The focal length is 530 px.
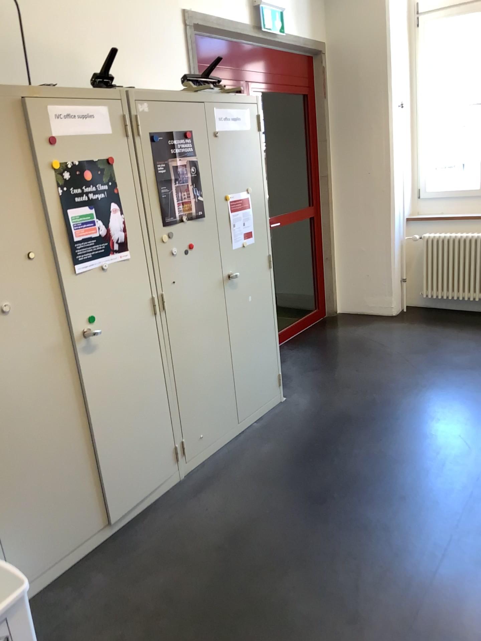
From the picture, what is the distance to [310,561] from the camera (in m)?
2.11

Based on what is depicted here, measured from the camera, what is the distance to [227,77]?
3734 mm

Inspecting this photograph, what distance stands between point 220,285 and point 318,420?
1.03m

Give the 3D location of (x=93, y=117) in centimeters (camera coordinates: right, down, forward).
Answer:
(-59, -79, 213)

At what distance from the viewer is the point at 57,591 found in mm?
2084

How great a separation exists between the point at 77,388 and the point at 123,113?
1187 millimetres

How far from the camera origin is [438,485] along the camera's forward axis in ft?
8.16

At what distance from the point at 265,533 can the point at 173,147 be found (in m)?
1.81

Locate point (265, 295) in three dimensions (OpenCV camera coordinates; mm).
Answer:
(162, -111, 3281)

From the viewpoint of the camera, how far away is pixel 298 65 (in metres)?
4.43

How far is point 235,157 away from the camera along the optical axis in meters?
2.96

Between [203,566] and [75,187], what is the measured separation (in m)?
1.60

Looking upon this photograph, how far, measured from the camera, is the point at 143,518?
246 centimetres

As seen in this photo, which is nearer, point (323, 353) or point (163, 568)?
point (163, 568)

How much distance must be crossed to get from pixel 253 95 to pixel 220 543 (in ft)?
7.75

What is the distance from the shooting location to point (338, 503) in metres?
2.44

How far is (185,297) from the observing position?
2.72 meters

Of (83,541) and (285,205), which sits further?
(285,205)

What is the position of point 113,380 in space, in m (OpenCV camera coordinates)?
(-0.56, 0.30, 2.36)

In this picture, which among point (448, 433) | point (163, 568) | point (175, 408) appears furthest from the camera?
point (448, 433)

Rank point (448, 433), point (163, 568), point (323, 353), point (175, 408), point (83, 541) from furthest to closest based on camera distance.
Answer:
point (323, 353) > point (448, 433) > point (175, 408) > point (83, 541) > point (163, 568)

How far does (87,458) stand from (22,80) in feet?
5.60

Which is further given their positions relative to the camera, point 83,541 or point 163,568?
point 83,541
